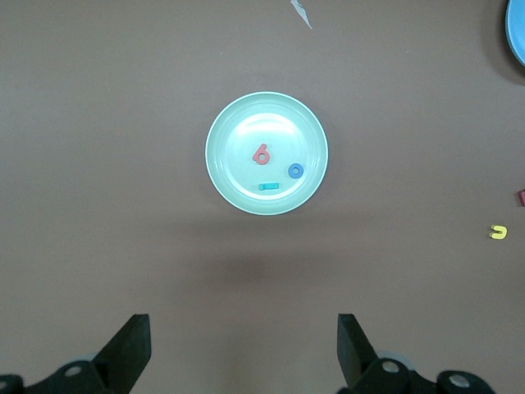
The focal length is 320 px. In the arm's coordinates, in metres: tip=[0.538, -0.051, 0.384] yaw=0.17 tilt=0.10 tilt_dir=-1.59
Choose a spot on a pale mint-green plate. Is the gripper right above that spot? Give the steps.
Pale mint-green plate: pixel (271, 182)
Spot straight below the gripper: (263, 194)
Gap right in the picture ≈ 0.014 m
Gap up in the picture ≈ 0.020 m
Picture right, in the arm's axes = (cos(yaw), sin(yaw)) = (cos(0.17), sin(0.17)) = (0.986, 0.169)
Picture up, in the arm's axes = (-sin(yaw), cos(yaw)) = (-0.169, 0.986)
Move = gap right · picture right + gap up · picture up = 0.014 · (0.986, 0.169) + 0.020 · (-0.169, 0.986) = (0.010, 0.022) m
Target = tip + move = (0.538, -0.051) + (0.010, 0.022) = (0.548, -0.029) m
Length of the move = √(0.010² + 0.022²) = 0.024 m
Lined up (within 0.02 m)? 0.024 ≥ 0.02, so no
